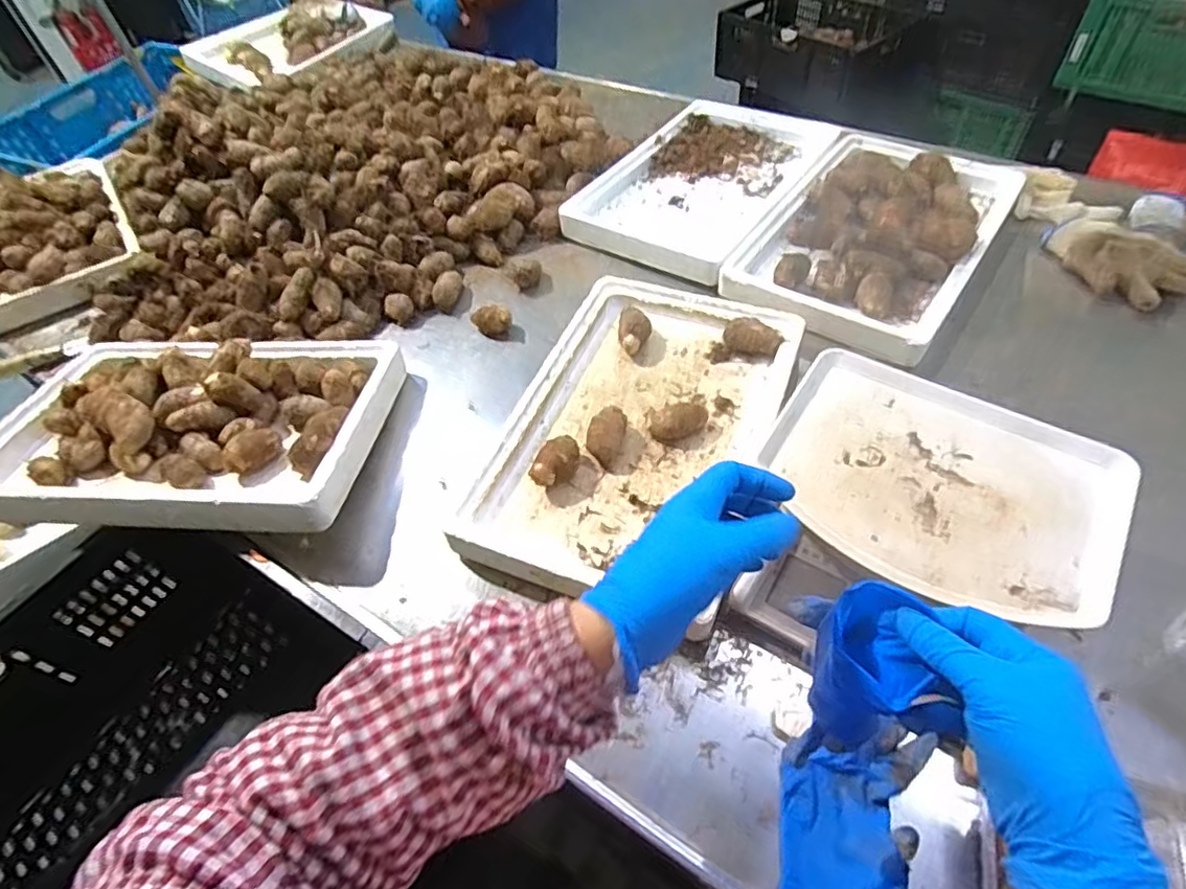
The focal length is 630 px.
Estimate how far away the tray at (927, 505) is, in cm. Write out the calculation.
Edge pixels: (769, 434), (1122, 561)
Actual size ≈ 34.4 cm
Size in pixels = √((1122 - 769)² + (561 - 434)²) = 375 px
Distance from the camera = focal length × actual size / size in pixels = 630 × 34.4 / 375 = 57.8 cm
